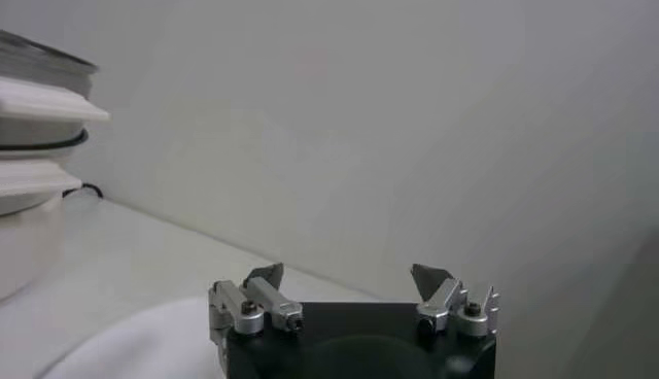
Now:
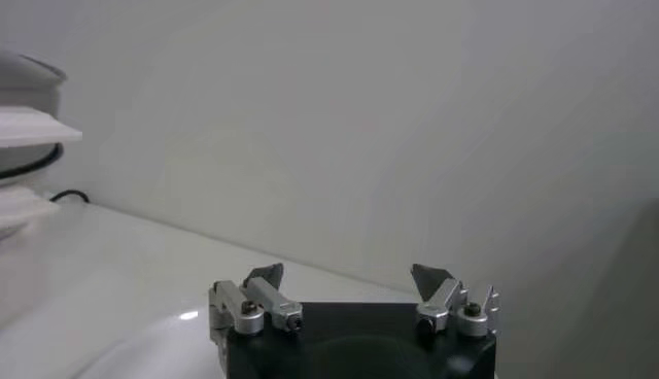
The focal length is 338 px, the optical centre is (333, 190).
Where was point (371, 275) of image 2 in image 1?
[372, 285]
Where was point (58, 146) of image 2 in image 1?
[83, 132]
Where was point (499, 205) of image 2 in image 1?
[502, 220]
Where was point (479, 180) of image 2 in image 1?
[482, 194]
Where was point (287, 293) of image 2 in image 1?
[287, 293]
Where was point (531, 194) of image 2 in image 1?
[534, 210]
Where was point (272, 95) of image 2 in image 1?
[285, 103]
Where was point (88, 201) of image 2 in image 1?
[101, 196]
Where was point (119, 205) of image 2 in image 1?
[131, 202]
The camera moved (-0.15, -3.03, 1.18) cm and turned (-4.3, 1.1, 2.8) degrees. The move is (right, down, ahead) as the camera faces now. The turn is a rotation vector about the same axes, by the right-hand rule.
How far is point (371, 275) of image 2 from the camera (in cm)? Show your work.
Match in image 1: (372, 285)
Lens distortion: small
Corrected for the turn = (372, 285) rotated by (4.3, -1.1, -2.8) degrees = (369, 256)
Shift in y = 256 - 275 = -19 px
Pixels from centre = 256 - 190 = 66 px
Depth = (focal length * move down - pixels from centre * move ahead) / shift = (338 * (-3.03) - 66 * 1.18) / (-19) = (-1024.14 - 77.88) / (-19) = -1102.02 / (-19) = 58.0 cm
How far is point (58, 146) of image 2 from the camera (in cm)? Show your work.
Match in image 1: (83, 132)
Lens distortion: small
Corrected for the turn = (83, 132) rotated by (4.3, -1.1, -2.8) degrees = (66, 117)
Shift in y = 117 - 146 = -29 px
Pixels from centre = 117 - 190 = -73 px
Depth = (focal length * move down - pixels from centre * move ahead) / shift = (338 * (-3.03) - (-73) * 1.18) / (-29) = (-1024.14 - (-86.14)) / (-29) = -938 / (-29) = 32.3 cm
